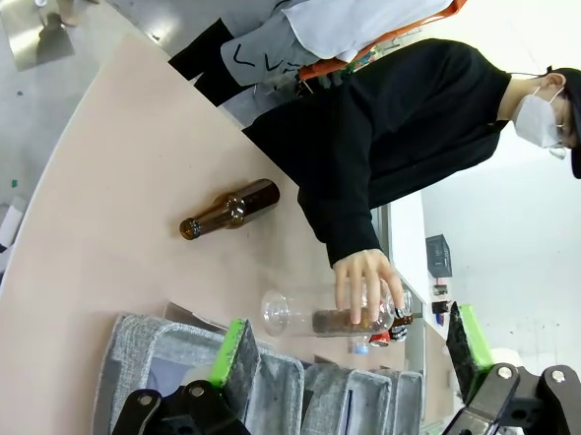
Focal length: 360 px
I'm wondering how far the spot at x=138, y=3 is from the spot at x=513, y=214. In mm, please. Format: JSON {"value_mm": 3320}
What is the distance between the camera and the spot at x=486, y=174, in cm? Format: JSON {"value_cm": 270.2}
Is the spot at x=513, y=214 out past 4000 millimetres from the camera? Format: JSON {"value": false}
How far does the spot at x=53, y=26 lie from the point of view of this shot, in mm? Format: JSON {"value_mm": 1081}
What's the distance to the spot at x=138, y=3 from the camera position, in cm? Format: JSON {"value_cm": 147.4}
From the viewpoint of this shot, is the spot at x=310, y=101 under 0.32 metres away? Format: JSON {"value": false}
